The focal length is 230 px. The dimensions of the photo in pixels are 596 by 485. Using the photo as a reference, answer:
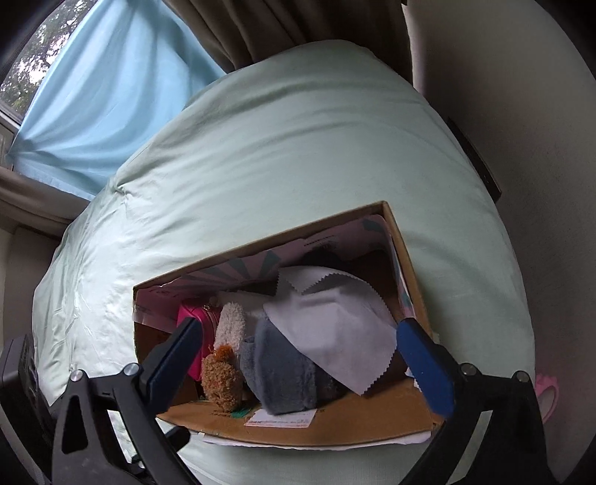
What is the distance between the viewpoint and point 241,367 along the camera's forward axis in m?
0.192

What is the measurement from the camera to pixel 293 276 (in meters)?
0.209

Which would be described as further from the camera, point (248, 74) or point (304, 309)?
point (248, 74)

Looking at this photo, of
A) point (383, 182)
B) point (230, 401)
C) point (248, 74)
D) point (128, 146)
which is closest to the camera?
point (230, 401)

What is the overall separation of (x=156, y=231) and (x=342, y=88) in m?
0.458

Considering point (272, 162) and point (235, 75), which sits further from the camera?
point (235, 75)

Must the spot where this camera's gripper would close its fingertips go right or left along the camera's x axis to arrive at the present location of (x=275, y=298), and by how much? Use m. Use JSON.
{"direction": "left", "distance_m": 0.025}

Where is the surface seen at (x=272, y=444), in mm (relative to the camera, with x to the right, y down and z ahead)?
(-21, 149, 133)

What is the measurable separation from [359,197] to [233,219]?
18.4 cm

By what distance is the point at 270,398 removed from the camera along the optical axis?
16.9cm

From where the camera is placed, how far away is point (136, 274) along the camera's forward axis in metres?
0.409

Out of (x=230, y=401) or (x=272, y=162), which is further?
(x=272, y=162)

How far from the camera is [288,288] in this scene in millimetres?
219

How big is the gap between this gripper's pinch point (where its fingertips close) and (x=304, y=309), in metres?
0.074

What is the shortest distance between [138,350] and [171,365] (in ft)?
0.730

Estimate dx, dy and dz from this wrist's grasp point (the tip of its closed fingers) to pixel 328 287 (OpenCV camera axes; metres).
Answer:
(0.025, -0.009, 0.068)

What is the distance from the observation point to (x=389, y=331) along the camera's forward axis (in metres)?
0.178

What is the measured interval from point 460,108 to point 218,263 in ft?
1.939

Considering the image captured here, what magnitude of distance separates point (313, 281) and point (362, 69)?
15.84 inches

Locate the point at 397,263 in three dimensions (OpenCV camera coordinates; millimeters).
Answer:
(71, 6, 153)

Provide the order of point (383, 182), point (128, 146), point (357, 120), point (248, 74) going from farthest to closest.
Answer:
point (128, 146), point (248, 74), point (357, 120), point (383, 182)

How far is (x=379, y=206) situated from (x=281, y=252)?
0.089m

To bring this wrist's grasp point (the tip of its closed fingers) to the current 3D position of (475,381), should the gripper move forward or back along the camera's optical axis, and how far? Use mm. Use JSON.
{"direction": "back", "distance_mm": 74}

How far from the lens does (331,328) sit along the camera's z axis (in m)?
0.180

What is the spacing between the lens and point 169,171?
45.0 cm

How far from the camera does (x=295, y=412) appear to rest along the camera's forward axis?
17.7cm

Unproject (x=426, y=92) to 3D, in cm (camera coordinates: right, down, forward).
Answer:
(36.6, -46.4, 45.1)
